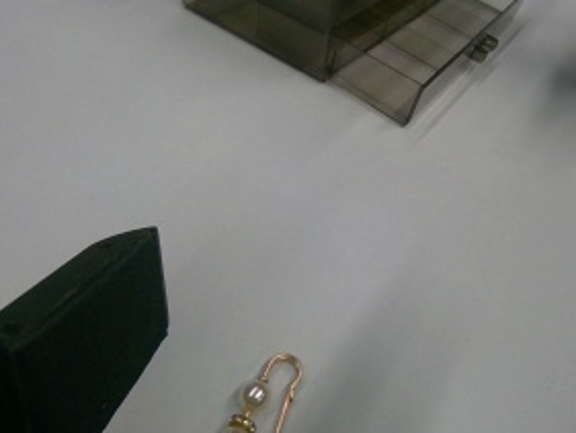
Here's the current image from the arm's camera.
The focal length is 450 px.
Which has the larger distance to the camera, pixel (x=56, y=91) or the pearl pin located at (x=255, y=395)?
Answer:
pixel (x=56, y=91)
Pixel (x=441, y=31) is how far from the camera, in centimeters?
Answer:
36.4 cm
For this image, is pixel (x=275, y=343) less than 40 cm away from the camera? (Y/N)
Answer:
Y
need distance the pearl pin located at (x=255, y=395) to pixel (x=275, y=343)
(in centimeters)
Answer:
2.5 cm
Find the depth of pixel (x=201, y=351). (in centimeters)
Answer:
18.4 cm
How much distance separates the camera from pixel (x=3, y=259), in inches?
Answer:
8.0 in
